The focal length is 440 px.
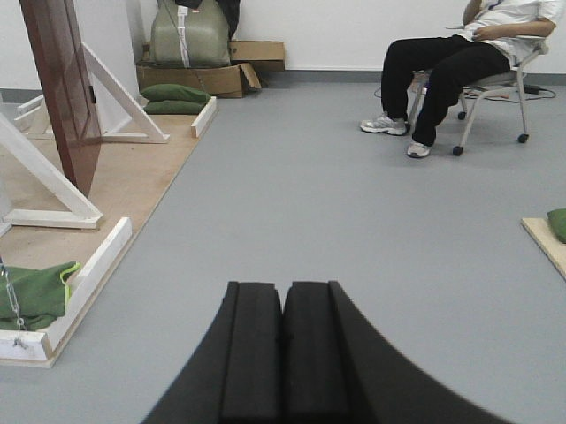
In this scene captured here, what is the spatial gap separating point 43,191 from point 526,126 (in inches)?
105.66

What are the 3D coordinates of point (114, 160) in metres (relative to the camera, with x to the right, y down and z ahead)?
(-0.925, -0.205, 2.422)

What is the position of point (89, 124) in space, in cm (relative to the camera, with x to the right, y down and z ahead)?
(-102.2, -38.5, 233.7)

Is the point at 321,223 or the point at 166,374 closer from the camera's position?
the point at 166,374

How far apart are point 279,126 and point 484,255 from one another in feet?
5.471

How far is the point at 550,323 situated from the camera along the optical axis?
1360 millimetres

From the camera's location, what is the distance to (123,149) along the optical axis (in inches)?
100.84

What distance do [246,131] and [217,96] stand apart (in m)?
0.825

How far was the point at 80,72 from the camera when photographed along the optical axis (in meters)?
2.270

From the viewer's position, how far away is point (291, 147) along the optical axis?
104.46 inches

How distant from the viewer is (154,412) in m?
0.084

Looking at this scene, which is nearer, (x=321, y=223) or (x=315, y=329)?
(x=315, y=329)

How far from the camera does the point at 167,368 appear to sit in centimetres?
121.2

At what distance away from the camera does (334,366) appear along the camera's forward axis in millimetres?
104

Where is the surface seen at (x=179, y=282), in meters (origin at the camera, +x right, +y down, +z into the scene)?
(-0.359, 0.297, 1.535)

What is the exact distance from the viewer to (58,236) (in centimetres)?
176.0

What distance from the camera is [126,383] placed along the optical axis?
3.832 ft

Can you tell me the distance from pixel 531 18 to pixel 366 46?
5.343 ft

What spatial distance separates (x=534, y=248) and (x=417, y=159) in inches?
35.32

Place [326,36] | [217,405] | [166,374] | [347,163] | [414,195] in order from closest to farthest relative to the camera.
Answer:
1. [217,405]
2. [166,374]
3. [414,195]
4. [347,163]
5. [326,36]

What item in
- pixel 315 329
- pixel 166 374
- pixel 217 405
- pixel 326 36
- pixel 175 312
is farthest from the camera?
pixel 326 36

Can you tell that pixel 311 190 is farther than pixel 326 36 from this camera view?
No

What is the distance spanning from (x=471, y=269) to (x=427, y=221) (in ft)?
1.129
